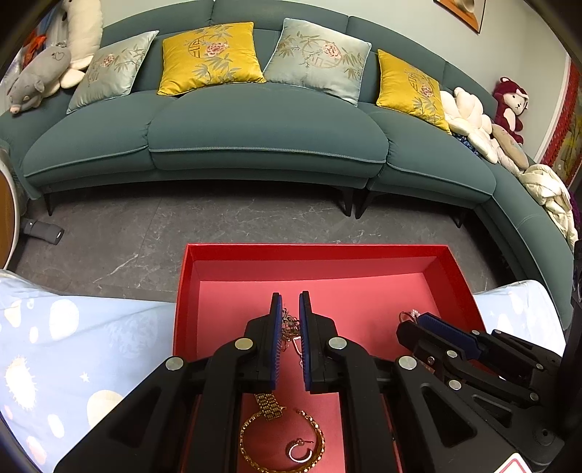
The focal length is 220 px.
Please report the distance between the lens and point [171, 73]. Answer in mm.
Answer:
Approximately 580 mm.
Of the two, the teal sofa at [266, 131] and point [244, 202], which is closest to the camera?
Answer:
The teal sofa at [266, 131].
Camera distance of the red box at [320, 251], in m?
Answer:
Approximately 0.171 m.
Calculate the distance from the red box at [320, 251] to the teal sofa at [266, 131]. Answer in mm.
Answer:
Approximately 461 mm.
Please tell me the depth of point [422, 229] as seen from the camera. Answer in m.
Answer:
Approximately 0.927 m.
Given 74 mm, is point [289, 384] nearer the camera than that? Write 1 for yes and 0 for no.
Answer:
0
